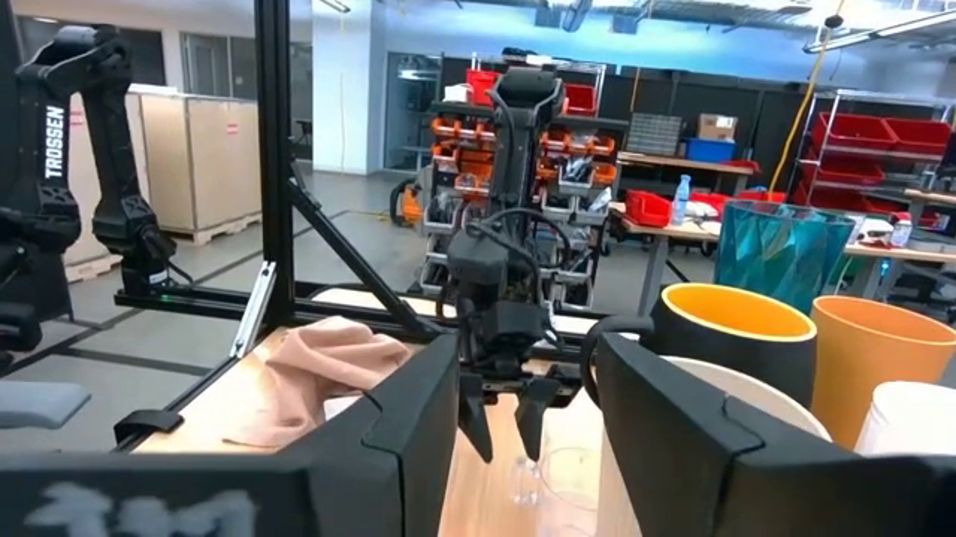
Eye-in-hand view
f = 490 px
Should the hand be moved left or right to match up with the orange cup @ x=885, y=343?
right
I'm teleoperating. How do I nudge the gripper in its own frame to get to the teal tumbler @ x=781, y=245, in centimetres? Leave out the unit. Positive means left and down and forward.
[-20.6, 4.9, 23.5]
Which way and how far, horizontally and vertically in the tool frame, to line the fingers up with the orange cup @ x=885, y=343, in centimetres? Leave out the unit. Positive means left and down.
[-23.3, 8.7]
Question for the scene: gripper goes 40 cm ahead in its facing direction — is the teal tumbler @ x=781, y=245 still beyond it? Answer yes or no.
no
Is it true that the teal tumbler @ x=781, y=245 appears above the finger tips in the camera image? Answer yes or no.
yes
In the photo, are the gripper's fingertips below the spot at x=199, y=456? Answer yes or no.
no
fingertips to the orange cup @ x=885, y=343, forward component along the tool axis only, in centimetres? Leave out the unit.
16.0
